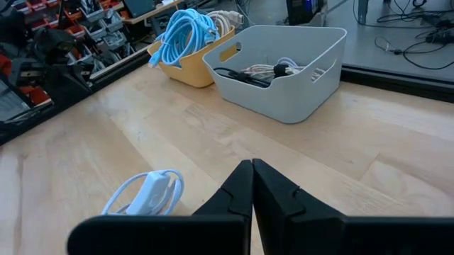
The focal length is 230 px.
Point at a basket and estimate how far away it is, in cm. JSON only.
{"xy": [289, 100], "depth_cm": 28.8}
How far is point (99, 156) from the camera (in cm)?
40.4
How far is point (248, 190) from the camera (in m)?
0.073
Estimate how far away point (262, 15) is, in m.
3.226
